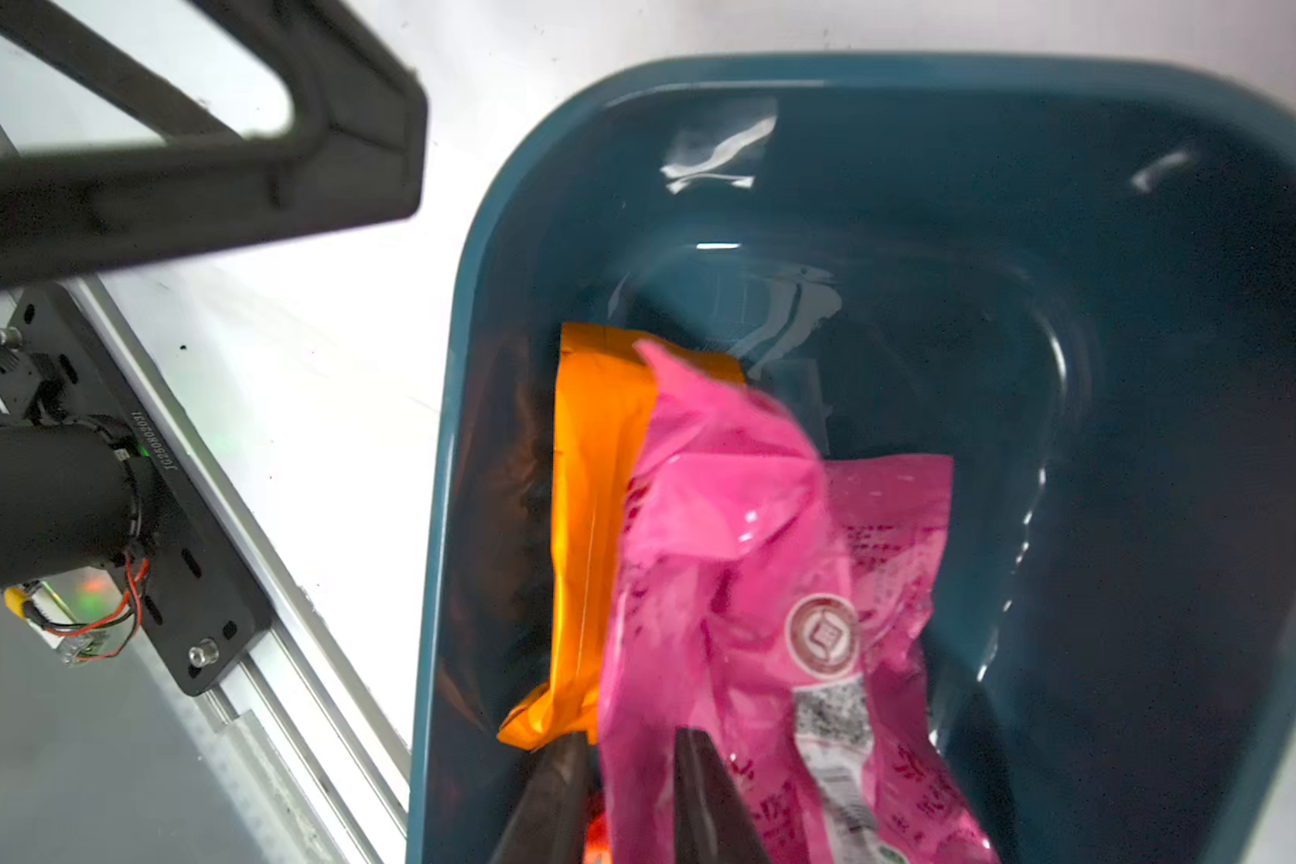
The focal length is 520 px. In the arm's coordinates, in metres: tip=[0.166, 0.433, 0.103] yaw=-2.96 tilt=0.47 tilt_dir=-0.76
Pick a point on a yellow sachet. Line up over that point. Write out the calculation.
Yellow sachet: at (606, 384)
Where the gripper would land: (639, 760)
Error right in the image: about -0.023 m
Error up in the image: about 0.066 m
Image right, in the arm's axes = (cos(yaw), sin(yaw)) = (cos(-2.96), sin(-2.96)) = (-0.984, -0.181)
Image up, in the arm's axes = (-sin(yaw), cos(yaw)) = (0.181, -0.984)
Move = error right * image right + error up * image up = -0.023 * (-0.984, -0.181) + 0.066 * (0.181, -0.984) = (0.035, -0.061) m
New position = tip + move = (0.166, 0.433) + (0.035, -0.061) = (0.201, 0.372) m
Distance to move = sqrt(0.035^2 + (-0.061)^2) = 0.070 m
Already lined up (within 0.02 m)? 0.070 >= 0.02, so no
